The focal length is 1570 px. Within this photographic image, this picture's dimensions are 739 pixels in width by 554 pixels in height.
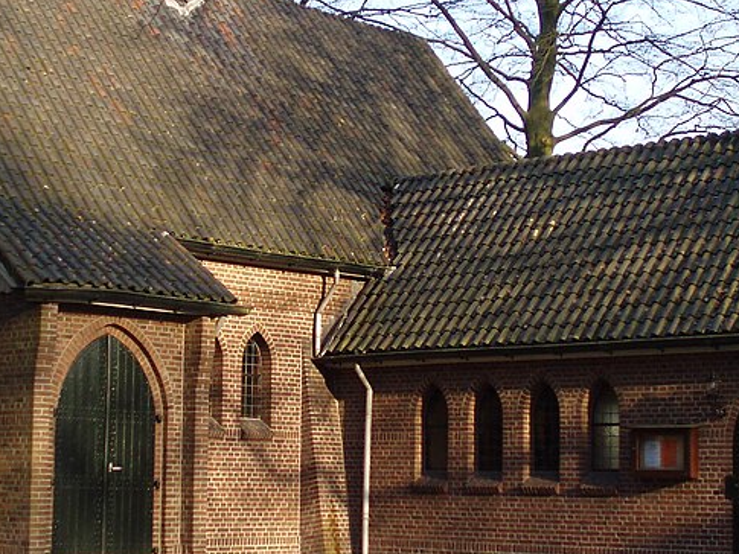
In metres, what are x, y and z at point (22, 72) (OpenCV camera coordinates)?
(-4.64, -2.74, 20.74)

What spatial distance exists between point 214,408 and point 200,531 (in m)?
1.93

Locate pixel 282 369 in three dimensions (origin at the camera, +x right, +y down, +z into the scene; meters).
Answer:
(-1.19, 1.26, 21.44)

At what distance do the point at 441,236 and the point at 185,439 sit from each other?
5.69 m

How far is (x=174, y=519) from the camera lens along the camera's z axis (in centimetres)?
1865

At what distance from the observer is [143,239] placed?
62.7 feet

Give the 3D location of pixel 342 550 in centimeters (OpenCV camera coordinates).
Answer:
(-38, 376, 2165)

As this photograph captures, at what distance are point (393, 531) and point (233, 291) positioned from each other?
3.96 metres

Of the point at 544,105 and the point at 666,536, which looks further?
the point at 544,105

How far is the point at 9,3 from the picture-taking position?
21.9 meters

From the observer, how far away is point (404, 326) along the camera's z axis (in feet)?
69.8

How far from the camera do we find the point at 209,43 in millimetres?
24958

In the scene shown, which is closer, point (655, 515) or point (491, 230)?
point (655, 515)

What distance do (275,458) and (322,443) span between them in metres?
0.95

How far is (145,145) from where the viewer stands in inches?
835

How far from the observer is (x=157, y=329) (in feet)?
60.8

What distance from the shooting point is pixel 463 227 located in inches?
896

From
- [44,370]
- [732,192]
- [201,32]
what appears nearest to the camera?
[44,370]

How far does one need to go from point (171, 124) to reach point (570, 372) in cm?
677

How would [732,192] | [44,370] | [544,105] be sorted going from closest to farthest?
1. [44,370]
2. [732,192]
3. [544,105]

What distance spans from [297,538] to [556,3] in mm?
16838

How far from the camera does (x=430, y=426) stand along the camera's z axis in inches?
845

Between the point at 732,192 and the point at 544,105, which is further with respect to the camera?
the point at 544,105
